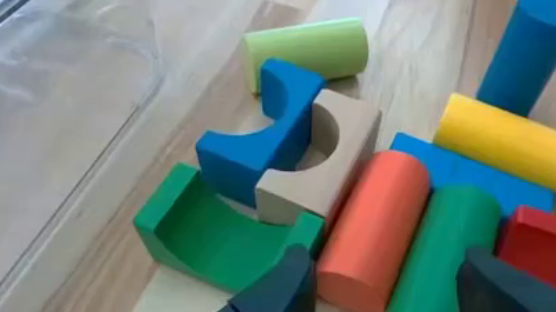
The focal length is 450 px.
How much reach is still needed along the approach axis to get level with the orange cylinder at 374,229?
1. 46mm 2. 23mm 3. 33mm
1
